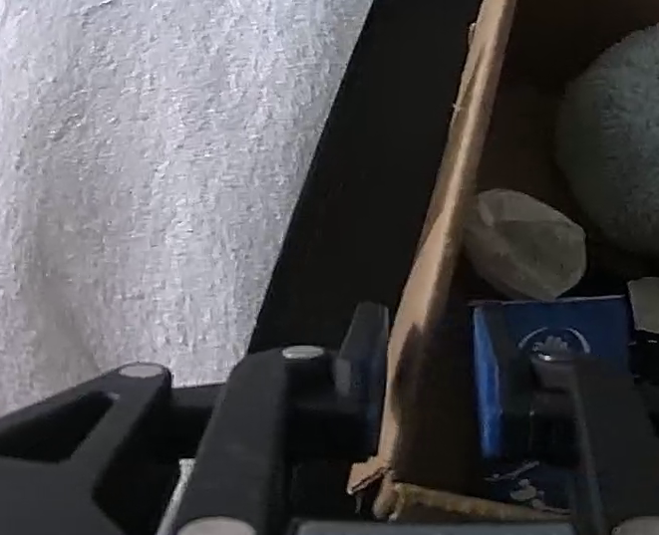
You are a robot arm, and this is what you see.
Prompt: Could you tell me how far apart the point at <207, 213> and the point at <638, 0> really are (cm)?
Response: Roughly 17.4 cm.

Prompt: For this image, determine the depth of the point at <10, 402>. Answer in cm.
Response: That's 24.6 cm.

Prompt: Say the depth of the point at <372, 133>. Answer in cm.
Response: The point at <372, 133> sits about 27.7 cm away.

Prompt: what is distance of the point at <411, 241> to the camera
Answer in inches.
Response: The camera is 10.3 in from the point at <411, 241>.

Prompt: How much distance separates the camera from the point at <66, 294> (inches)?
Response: 10.4 in from the camera.

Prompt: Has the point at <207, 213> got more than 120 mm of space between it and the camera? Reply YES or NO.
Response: YES.

